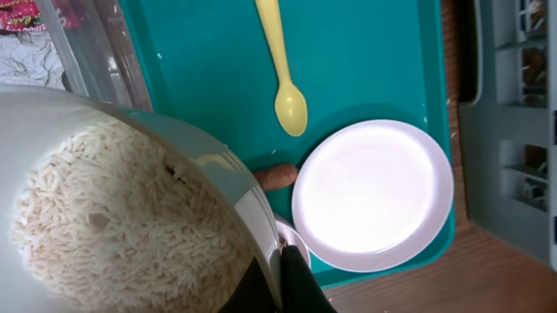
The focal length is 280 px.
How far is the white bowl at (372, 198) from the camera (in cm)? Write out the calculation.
Physical size: about 18.6 cm
Edge pixels: (305, 240), (441, 150)
Apparent size = sqrt((441 - 305)^2 + (240 - 150)^2) = 163 px
Distance = focal length * physical size / apparent size = 280 * 18.6 / 163 = 32.0 cm
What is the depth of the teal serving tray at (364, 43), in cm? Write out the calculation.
Physical size: about 30.9 cm
Edge pixels: (147, 84), (444, 84)
Apparent size = 444 - 147 = 297 px
Distance = focal length * physical size / apparent size = 280 * 30.9 / 297 = 29.1 cm
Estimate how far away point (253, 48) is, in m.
0.292
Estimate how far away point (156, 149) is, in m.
0.099
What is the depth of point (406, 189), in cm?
33.7
